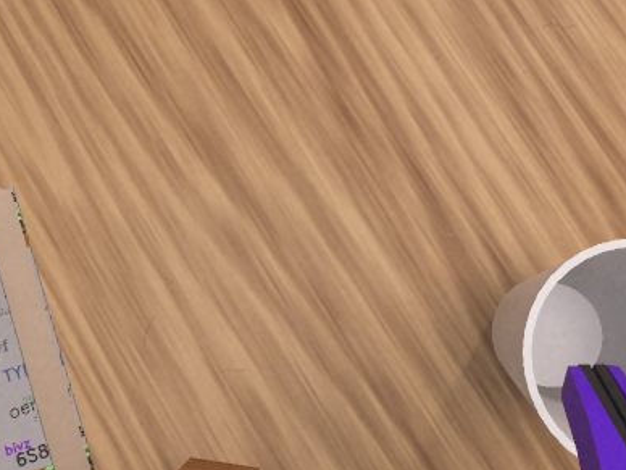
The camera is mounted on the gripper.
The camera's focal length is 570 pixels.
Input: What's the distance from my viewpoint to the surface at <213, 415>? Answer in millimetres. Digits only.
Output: 301
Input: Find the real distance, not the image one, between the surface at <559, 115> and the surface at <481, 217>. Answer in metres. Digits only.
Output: 0.071
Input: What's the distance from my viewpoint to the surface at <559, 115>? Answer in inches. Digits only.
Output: 11.9
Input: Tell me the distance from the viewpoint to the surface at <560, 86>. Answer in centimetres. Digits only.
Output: 30.4
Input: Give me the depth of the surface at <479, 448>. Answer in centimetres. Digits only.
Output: 29.1
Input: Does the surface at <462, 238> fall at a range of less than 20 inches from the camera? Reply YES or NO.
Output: YES
